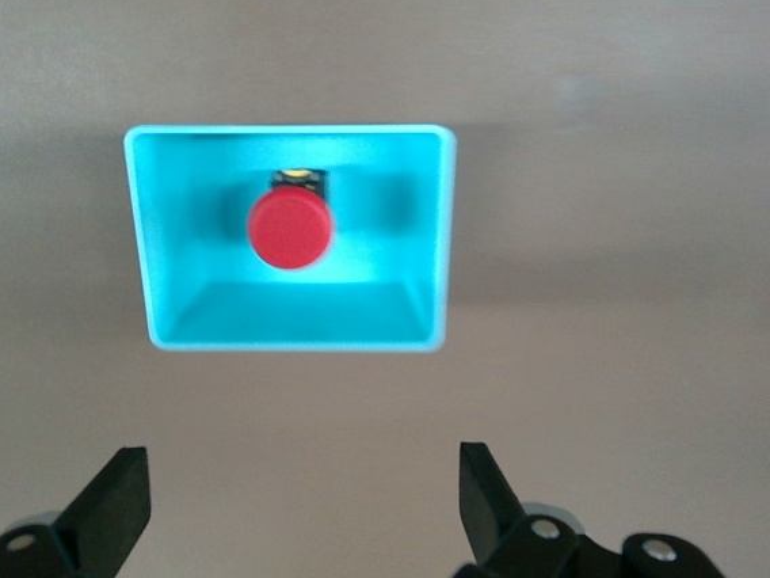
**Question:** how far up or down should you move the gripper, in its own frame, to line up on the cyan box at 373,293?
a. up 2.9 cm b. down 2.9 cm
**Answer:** a

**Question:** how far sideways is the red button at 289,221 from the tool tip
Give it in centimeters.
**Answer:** left 1.1 cm

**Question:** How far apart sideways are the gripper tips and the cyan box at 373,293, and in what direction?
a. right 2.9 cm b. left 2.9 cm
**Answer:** a

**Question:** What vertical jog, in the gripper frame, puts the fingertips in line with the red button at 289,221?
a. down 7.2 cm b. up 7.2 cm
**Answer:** b

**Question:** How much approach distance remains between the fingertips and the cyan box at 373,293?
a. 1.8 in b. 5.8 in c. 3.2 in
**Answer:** b

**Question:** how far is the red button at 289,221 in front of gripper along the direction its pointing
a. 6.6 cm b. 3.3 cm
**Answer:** a

